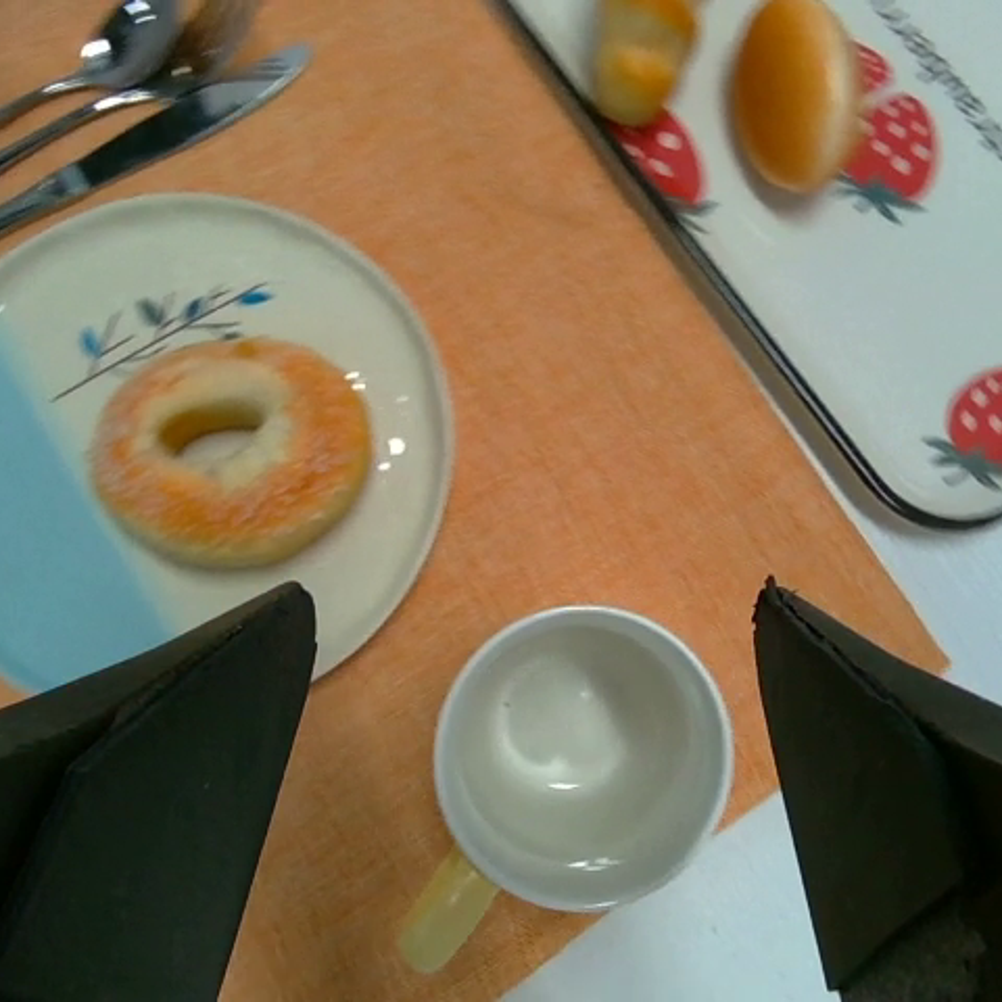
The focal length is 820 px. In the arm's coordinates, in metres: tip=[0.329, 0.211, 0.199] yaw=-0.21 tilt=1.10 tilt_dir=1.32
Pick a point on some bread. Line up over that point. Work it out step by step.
Bread: at (798, 88)
Spot straight below the gripper: (521, 631)
Offset right in the picture ≈ 0.108 m
Offset up in the picture ≈ 0.222 m
Picture right, in the arm's axes = (cos(yaw), sin(yaw)) = (cos(-0.21), sin(-0.21)) = (0.978, -0.208)
Picture up, in the arm's axes = (-sin(yaw), cos(yaw)) = (0.208, 0.978)
Move = offset right × picture right + offset up × picture up = 0.108 × (0.978, -0.208) + 0.222 × (0.208, 0.978) = (0.152, 0.195) m
Goal = tip + move = (0.329, 0.211) + (0.152, 0.195) = (0.481, 0.406) m
Length of the move = √(0.152² + 0.195²) = 0.247 m
Lined up to begin with (within 0.02 m)? 0.247 ≥ 0.02, so no
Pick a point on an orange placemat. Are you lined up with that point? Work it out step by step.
Orange placemat: at (631, 474)
Spot straight below the gripper: (521, 631)
Offset right in the picture ≈ 0.045 m
Offset up in the picture ≈ 0.070 m
Picture right, in the arm's axes = (cos(yaw), sin(yaw)) = (cos(-0.21), sin(-0.21)) = (0.978, -0.208)
Picture up, in the arm's axes = (-sin(yaw), cos(yaw)) = (0.208, 0.978)
Move = offset right × picture right + offset up × picture up = 0.045 × (0.978, -0.208) + 0.070 × (0.208, 0.978) = (0.059, 0.059) m
Goal = tip + move = (0.329, 0.211) + (0.059, 0.059) = (0.388, 0.270) m
Length of the move = √(0.059² + 0.059²) = 0.083 m
Lined up (within 0.02 m)? 0.083 ≥ 0.02, so no
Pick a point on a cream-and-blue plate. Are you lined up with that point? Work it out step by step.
Cream-and-blue plate: at (32, 575)
Spot straight below the gripper: (521, 631)
Offset right in the picture ≈ -0.183 m
Offset up in the picture ≈ 0.024 m
Picture right, in the arm's axes = (cos(yaw), sin(yaw)) = (cos(-0.21), sin(-0.21)) = (0.978, -0.208)
Picture up, in the arm's axes = (-sin(yaw), cos(yaw)) = (0.208, 0.978)
Move = offset right × picture right + offset up × picture up = -0.183 × (0.978, -0.208) + 0.024 × (0.208, 0.978) = (-0.174, 0.062) m
Goal = tip + move = (0.329, 0.211) + (-0.174, 0.062) = (0.155, 0.273) m
Length of the move = √((-0.174)² + 0.062²) = 0.185 m
Lined up (within 0.02 m)? 0.185 ≥ 0.02, so no
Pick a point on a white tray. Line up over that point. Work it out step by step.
White tray: at (973, 314)
Spot straight below the gripper: (521, 631)
Offset right in the picture ≈ 0.200 m
Offset up in the picture ≈ 0.148 m
Picture right, in the arm's axes = (cos(yaw), sin(yaw)) = (cos(-0.21), sin(-0.21)) = (0.978, -0.208)
Picture up, in the arm's axes = (-sin(yaw), cos(yaw)) = (0.208, 0.978)
Move = offset right × picture right + offset up × picture up = 0.200 × (0.978, -0.208) + 0.148 × (0.208, 0.978) = (0.226, 0.103) m
Goal = tip + move = (0.329, 0.211) + (0.226, 0.103) = (0.555, 0.314) m
Length of the move = √(0.226² + 0.103²) = 0.248 m
Lined up to begin with (within 0.02 m)? 0.248 ≥ 0.02, so no
